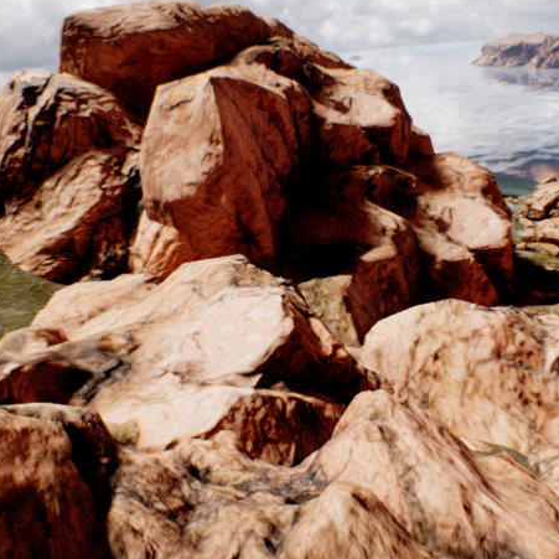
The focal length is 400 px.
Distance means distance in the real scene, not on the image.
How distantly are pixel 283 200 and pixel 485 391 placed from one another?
19326 millimetres

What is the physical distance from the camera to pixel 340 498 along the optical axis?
9.26 ft

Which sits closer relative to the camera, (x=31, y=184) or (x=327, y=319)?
(x=327, y=319)

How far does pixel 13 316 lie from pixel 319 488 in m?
24.2

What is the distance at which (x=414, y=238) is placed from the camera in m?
31.1

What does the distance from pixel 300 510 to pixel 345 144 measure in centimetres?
3544

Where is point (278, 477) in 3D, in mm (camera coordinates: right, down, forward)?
(3, 2164, 4458)

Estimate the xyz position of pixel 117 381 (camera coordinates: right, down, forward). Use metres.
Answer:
(-5.20, 3.25, 13.46)

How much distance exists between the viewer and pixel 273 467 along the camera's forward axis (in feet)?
15.7

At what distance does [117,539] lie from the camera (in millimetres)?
2861

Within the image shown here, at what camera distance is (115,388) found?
13195mm

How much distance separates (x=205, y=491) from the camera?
3628 millimetres

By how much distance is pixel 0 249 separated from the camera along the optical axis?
2991 cm

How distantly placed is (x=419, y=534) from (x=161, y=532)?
7.04ft

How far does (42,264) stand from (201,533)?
1177 inches

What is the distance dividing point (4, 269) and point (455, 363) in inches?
1120

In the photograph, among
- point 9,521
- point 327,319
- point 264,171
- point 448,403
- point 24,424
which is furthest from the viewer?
point 264,171

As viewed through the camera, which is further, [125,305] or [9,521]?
[125,305]

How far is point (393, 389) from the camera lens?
17133mm

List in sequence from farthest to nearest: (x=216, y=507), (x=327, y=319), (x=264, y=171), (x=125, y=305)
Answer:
1. (x=264, y=171)
2. (x=125, y=305)
3. (x=327, y=319)
4. (x=216, y=507)

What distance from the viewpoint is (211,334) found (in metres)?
15.0

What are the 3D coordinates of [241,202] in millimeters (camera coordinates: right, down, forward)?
(-2226, -4649, 23799)

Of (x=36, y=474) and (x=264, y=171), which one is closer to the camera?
(x=36, y=474)
